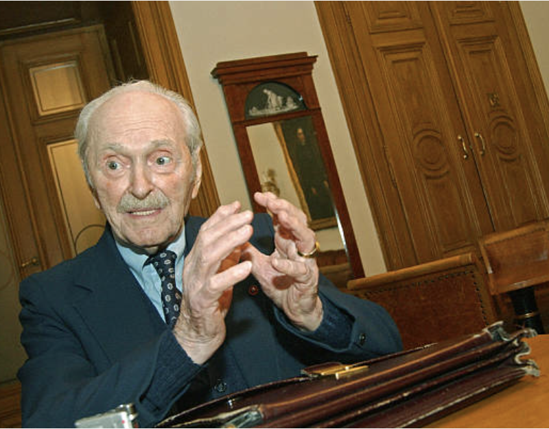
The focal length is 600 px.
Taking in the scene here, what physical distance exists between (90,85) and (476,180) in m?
3.71

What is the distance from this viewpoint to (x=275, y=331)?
1.49m

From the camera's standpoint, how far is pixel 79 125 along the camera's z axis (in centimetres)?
155

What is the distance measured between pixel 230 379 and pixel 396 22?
15.2ft

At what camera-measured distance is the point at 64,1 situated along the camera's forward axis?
17.7 ft

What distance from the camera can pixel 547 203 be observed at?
18.6ft

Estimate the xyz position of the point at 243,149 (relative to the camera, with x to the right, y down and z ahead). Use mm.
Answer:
(-226, -466, 4312)

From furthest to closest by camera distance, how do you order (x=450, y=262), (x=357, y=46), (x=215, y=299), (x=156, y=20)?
(x=357, y=46) > (x=156, y=20) > (x=450, y=262) > (x=215, y=299)

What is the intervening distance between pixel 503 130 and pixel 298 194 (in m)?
2.38

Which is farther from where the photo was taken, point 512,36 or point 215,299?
point 512,36

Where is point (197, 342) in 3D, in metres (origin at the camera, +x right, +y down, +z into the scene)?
(-0.14, 0.24, 1.11)

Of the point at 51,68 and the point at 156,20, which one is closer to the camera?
the point at 156,20

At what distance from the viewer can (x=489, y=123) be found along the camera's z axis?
18.1 ft

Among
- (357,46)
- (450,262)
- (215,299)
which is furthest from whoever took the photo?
(357,46)

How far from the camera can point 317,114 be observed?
4629mm

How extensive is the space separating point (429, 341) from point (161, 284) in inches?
62.8

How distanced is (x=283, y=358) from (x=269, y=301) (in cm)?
15

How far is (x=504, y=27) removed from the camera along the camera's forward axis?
229 inches

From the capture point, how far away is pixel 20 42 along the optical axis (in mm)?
5691

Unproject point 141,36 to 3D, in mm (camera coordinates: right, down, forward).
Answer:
(-938, -1261, 4219)

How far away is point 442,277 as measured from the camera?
8.61ft

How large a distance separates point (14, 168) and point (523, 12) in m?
5.11

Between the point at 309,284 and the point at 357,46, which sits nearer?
the point at 309,284
